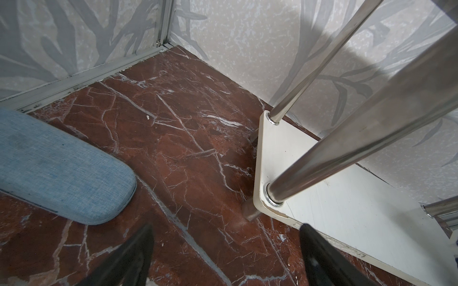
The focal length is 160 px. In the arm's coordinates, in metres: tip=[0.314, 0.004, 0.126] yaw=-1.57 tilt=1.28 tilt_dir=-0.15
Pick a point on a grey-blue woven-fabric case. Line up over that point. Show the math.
Grey-blue woven-fabric case: at (56, 172)
Spot straight below the gripper: (176, 269)
Error right in the image: about -0.129 m
Error up in the image: about 0.054 m
Image right, in the arm's axes = (cos(yaw), sin(yaw)) = (cos(-1.57), sin(-1.57)) = (0.001, -1.000)
Image up, in the arm's axes = (-sin(yaw), cos(yaw)) = (1.000, 0.001)
Move = error right * image right + error up * image up = -0.129 * (0.001, -1.000) + 0.054 * (1.000, 0.001) = (0.054, 0.129) m
Target = tip + move = (0.314, 0.004) + (0.054, 0.129) = (0.368, 0.133) m
Distance to move = sqrt(0.054^2 + 0.129^2) = 0.140 m
Lined up already (within 0.02 m)? 0.140 >= 0.02, so no
